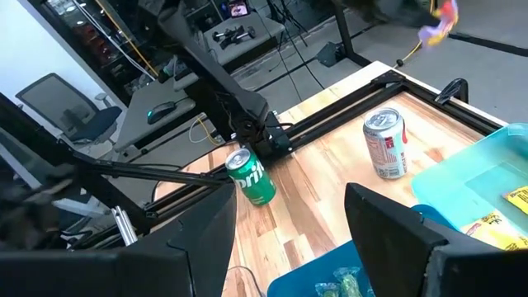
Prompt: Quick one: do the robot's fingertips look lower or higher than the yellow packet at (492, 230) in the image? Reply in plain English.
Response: The robot's fingertips are higher in the image.

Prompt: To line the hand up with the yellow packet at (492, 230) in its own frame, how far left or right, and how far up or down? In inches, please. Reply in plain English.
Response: In the tool frame, pointing the fingers straight at the yellow packet at (492, 230) calls for a shift of 11.1 inches to the right and 6.6 inches down.

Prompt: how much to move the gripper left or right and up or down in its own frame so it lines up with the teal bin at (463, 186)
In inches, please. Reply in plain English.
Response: Aligning the claw with the teal bin at (463, 186) in the gripper's own frame takes 11.7 inches to the right and 5.9 inches down.

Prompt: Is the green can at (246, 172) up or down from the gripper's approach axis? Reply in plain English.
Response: To aim directly at the green can at (246, 172), the end effector must shift, in its own frame, down.

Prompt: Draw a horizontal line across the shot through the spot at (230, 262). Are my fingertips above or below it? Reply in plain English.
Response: The fingertips appear above the spot at (230, 262) in the shot.

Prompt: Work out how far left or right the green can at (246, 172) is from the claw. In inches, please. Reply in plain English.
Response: The horizontal offset in the image from the tool tip to the green can at (246, 172) is 2.2 inches to the left.

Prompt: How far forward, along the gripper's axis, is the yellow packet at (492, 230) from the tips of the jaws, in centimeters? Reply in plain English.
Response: The along-axis distance from the fingertips to the yellow packet at (492, 230) works out to 19.2 centimeters.

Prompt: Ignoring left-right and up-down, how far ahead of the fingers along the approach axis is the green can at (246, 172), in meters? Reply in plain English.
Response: Depth-wise, along the approach, the green can at (246, 172) lies in front of the fingers by 0.368 meters.

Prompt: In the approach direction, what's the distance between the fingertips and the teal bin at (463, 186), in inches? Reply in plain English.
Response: The remaining forward travel before the fingers are even with the teal bin at (463, 186) is 11.0 inches.

